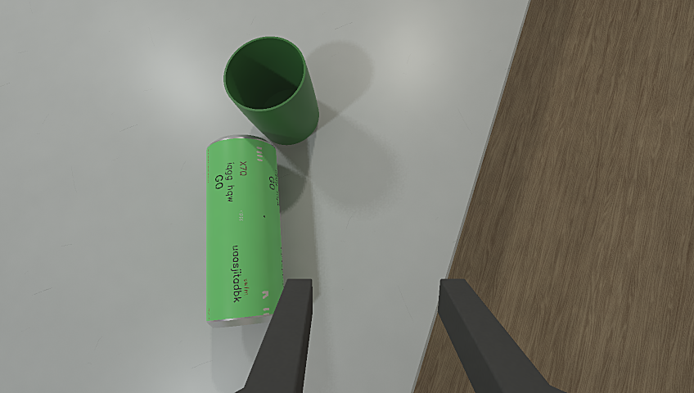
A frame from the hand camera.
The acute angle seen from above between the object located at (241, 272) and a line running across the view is 84 deg.
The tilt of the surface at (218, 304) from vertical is 70 deg.
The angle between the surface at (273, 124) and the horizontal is 88 deg.
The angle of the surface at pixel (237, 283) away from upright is 80 deg.
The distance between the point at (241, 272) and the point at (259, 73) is 16 centimetres.
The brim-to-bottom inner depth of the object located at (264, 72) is 6 centimetres.
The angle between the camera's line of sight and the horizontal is 73 deg.
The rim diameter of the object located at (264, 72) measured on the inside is 6 centimetres.
